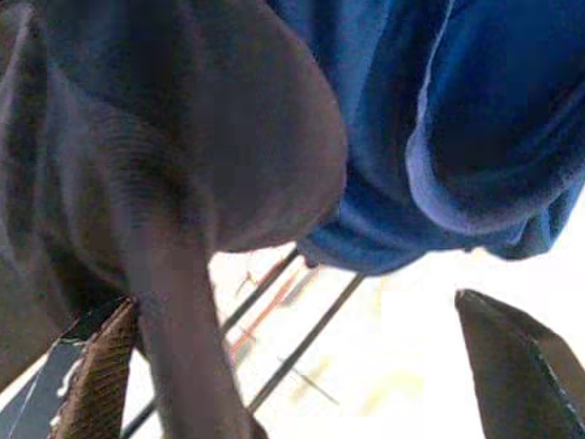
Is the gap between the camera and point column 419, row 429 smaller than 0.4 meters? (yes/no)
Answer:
No
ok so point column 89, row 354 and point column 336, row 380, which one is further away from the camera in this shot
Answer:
point column 336, row 380
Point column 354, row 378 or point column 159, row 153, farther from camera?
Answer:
point column 354, row 378
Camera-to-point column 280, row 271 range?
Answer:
Around 0.860 meters.
